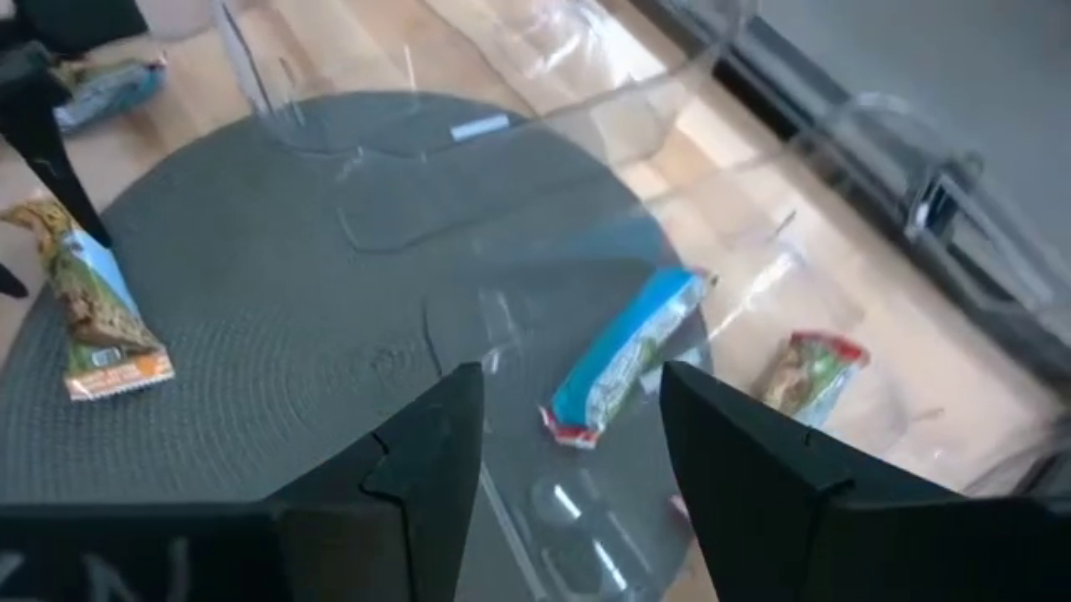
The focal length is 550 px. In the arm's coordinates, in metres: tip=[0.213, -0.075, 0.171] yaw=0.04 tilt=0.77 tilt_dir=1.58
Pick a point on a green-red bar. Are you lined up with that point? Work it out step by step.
Green-red bar: at (810, 377)
Going straight down, the gripper lands at: (544, 479)
Gap right in the picture ≈ 0.140 m
Gap up in the picture ≈ 0.049 m
Picture right, in the arm's axes = (cos(yaw), sin(yaw)) = (cos(0.04), sin(0.04)) = (0.999, 0.040)
Picture up, in the arm's axes = (-sin(yaw), cos(yaw)) = (-0.040, 0.999)
Move = gap right × picture right + gap up × picture up = 0.140 × (0.999, 0.040) + 0.049 × (-0.040, 0.999) = (0.138, 0.055) m
New position = tip + move = (0.213, -0.075) + (0.138, 0.055) = (0.351, -0.020) m
Length of the move = √(0.138² + 0.055²) = 0.149 m
Lined up (within 0.02 m)? 0.149 ≥ 0.02, so no
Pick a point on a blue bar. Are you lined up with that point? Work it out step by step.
Blue bar: at (628, 355)
Going straight down, the gripper lands at: (544, 479)
Gap right in the picture ≈ 0.043 m
Gap up in the picture ≈ 0.058 m
Picture right, in the arm's axes = (cos(yaw), sin(yaw)) = (cos(0.04), sin(0.04)) = (0.999, 0.040)
Picture up, in the arm's axes = (-sin(yaw), cos(yaw)) = (-0.040, 0.999)
Move = gap right × picture right + gap up × picture up = 0.043 × (0.999, 0.040) + 0.058 × (-0.040, 0.999) = (0.041, 0.060) m
New position = tip + move = (0.213, -0.075) + (0.041, 0.060) = (0.254, -0.015) m
Length of the move = √(0.041² + 0.060²) = 0.073 m
Lined up (within 0.02 m)? 0.073 ≥ 0.02, so no
